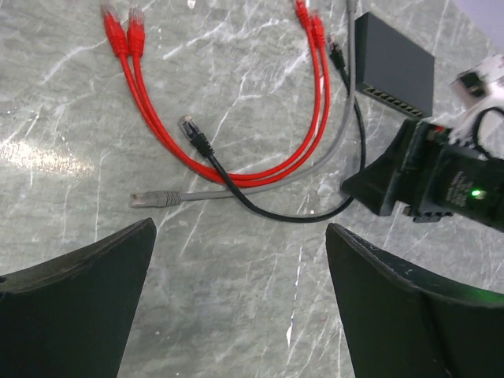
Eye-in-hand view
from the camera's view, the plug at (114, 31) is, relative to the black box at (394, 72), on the left.
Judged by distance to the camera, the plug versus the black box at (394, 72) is closer.
